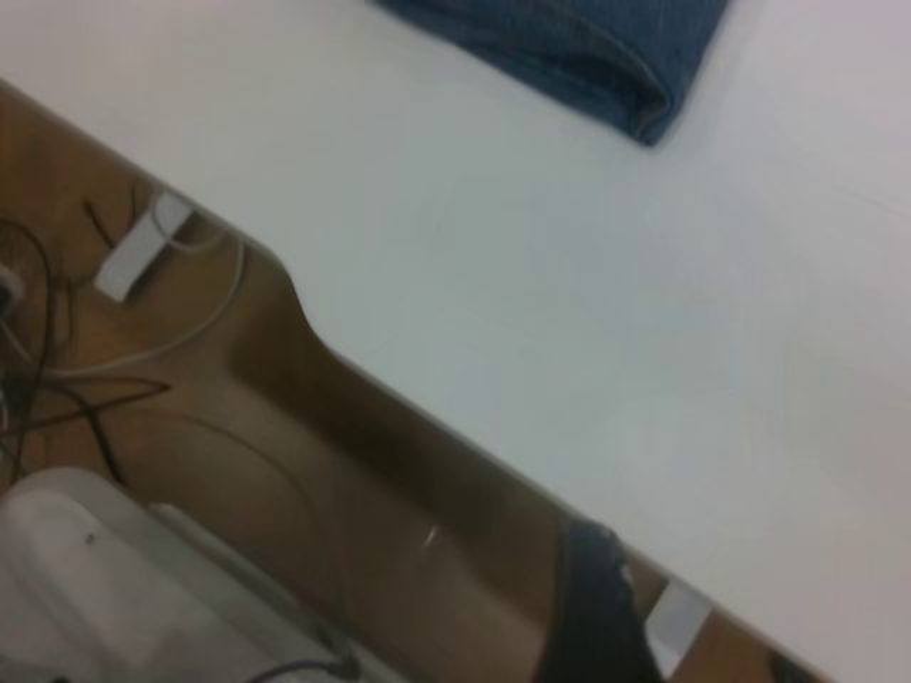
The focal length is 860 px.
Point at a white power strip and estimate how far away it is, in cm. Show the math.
Pixel: (135, 256)
Edges: (125, 234), (157, 258)
Apparent span = √((157 - 125)² + (258 - 234)²) = 40 px
Actual span ≈ 7.2 cm
Depth = focal length × actual span / apparent span = 860 × 7.2 / 40 = 154.8 cm
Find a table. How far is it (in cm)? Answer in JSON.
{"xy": [598, 313], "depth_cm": 39.9}
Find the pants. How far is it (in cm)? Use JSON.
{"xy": [598, 50], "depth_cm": 42.1}
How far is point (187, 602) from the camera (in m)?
0.714
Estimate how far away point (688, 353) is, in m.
0.390
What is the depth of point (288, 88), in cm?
44.8
